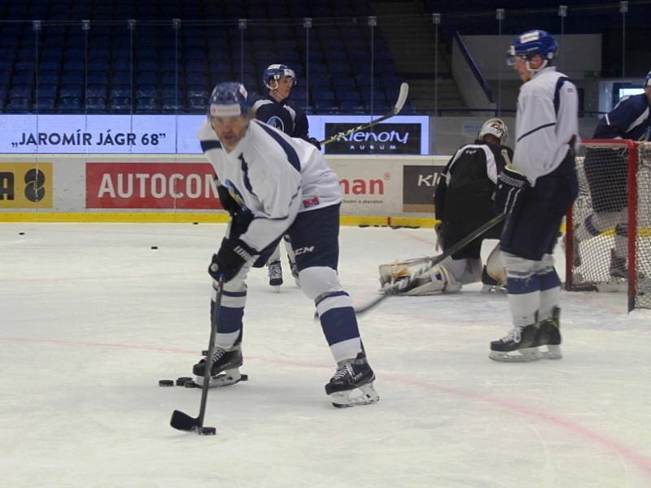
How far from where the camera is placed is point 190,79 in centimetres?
2136

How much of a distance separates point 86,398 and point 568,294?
17.5 feet

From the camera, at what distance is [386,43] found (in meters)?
22.7

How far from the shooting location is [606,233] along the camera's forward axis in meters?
11.4

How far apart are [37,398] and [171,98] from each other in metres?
14.5

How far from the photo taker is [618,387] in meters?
6.64

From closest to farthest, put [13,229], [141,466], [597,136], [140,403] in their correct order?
[141,466] < [140,403] < [597,136] < [13,229]

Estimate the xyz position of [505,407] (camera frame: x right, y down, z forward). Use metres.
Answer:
(0.50, 0.45, 6.08)

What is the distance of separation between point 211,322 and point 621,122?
528 cm

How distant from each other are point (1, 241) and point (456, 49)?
7530mm

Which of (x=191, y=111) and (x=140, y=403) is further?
(x=191, y=111)

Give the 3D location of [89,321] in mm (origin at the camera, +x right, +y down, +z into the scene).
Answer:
(-994, 327, 9230)

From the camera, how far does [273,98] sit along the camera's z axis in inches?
439

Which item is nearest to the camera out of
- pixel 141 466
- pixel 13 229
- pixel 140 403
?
pixel 141 466

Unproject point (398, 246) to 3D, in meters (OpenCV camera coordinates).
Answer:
(0.54, 0.02, 16.36)

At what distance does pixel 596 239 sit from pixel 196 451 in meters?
6.92

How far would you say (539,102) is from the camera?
7.22 m

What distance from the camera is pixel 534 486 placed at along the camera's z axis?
453 centimetres

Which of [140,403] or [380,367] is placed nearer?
[140,403]

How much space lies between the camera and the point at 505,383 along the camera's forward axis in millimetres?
6756

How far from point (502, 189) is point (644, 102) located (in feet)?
12.5

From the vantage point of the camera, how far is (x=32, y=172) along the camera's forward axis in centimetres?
2006

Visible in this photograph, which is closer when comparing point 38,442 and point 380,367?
point 38,442
